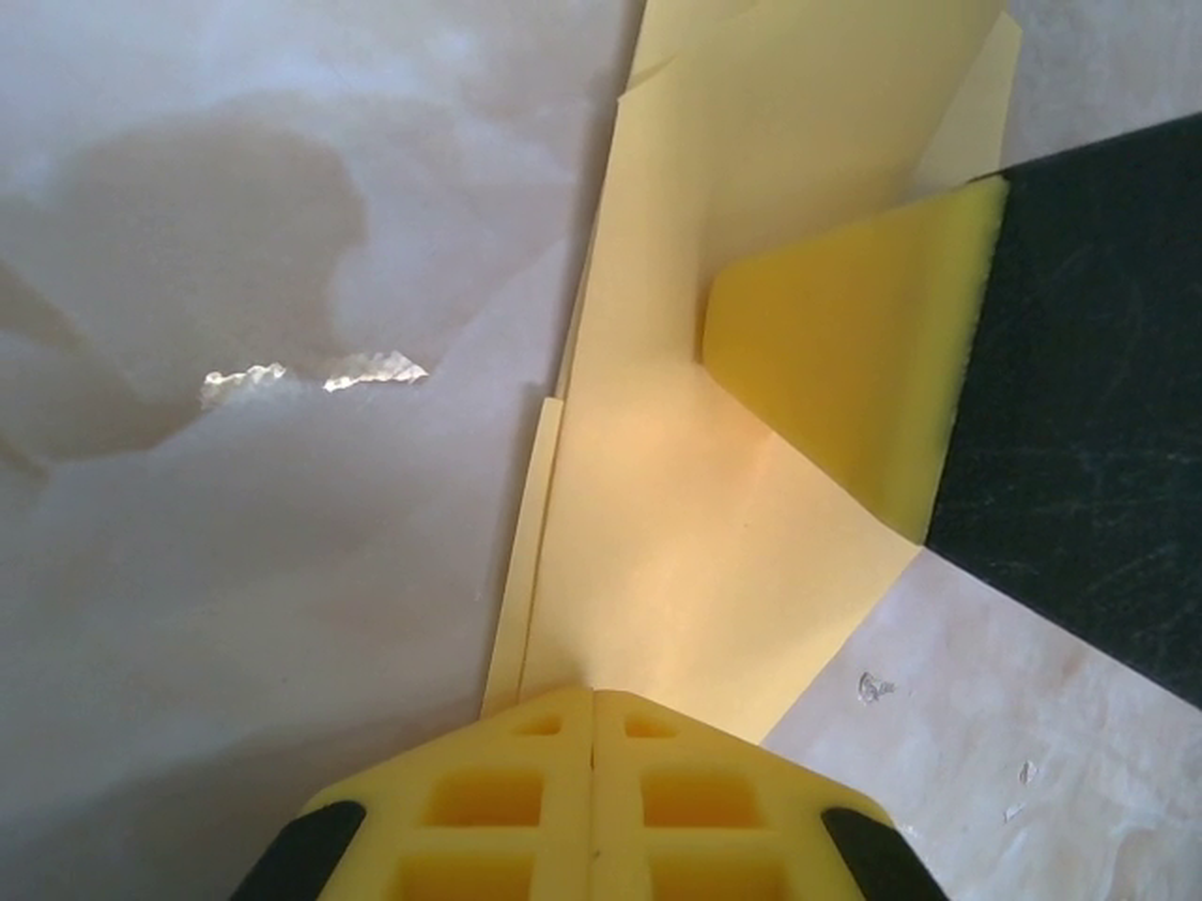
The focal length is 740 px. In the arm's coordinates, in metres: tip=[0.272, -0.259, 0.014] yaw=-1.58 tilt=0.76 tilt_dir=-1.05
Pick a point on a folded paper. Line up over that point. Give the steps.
Folded paper: at (658, 545)
Going straight down, the gripper lands at: (580, 718)
Error right in the image ≈ 0.013 m
Error up in the image ≈ 0.022 m
Image right, in the arm's axes = (cos(yaw), sin(yaw)) = (cos(-1.58), sin(-1.58)) = (-0.009, -1.000)
Image up, in the arm's axes = (-sin(yaw), cos(yaw)) = (1.000, -0.009)
Move = error right × image right + error up × image up = 0.013 × (-0.009, -1.000) + 0.022 × (1.000, -0.009) = (0.022, -0.013) m
New position = tip + move = (0.272, -0.259) + (0.022, -0.013) = (0.294, -0.272) m
Distance to move = √(0.022² + (-0.013)²) = 0.026 m
Lined up already (within 0.02 m)? 0.026 ≥ 0.02, so no
